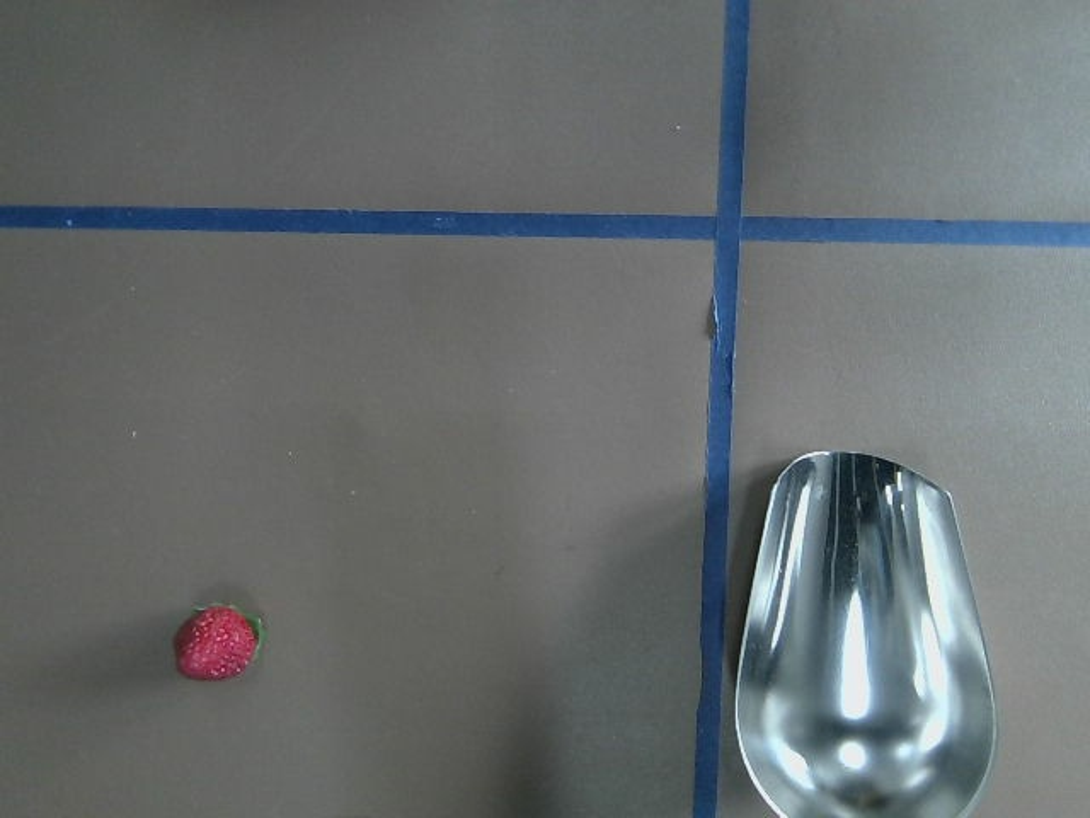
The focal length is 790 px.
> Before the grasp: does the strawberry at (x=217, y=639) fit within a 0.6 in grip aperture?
Nope
